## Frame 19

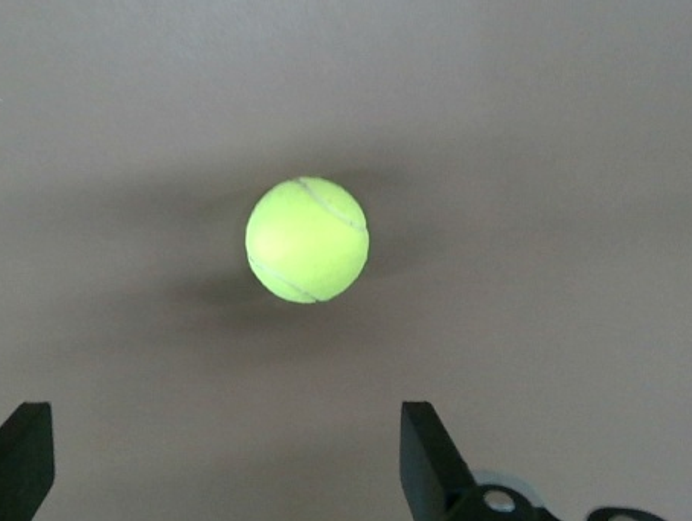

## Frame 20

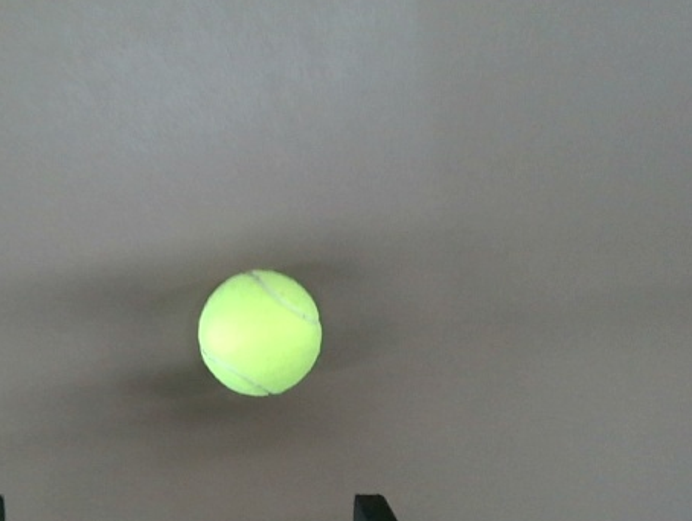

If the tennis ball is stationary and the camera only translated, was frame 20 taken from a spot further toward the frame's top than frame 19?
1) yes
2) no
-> 1
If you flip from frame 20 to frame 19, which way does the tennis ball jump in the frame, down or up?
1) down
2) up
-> 2
